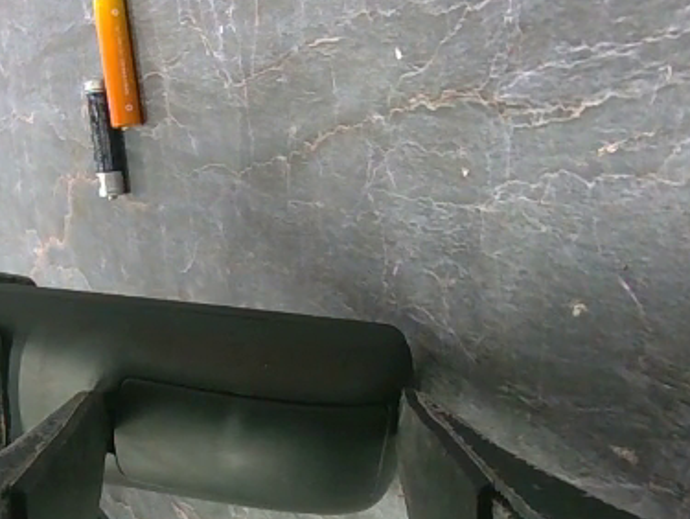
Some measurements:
Q1. Camera distance of the spot at pixel (56, 490)? A rough figure will do. Reply in plain English.
A1. 10 centimetres, roughly.

Q2. Which is nearer in depth, the spot at pixel (586, 138) or the spot at pixel (251, 118)? Reply in plain English.
A2. The spot at pixel (586, 138).

Q3. Estimate the true distance between the spot at pixel (205, 69) and the spot at pixel (50, 30). A rough figure will do. Reply in plain English.
A3. Roughly 13 centimetres.

Q4. The spot at pixel (310, 234) further away than the spot at pixel (50, 30)?
A4. no

Q5. In terms of distance to the camera, which is greater: the spot at pixel (205, 69) or the spot at pixel (576, 52)? Reply in plain English.
A5. The spot at pixel (205, 69) is the farther one.

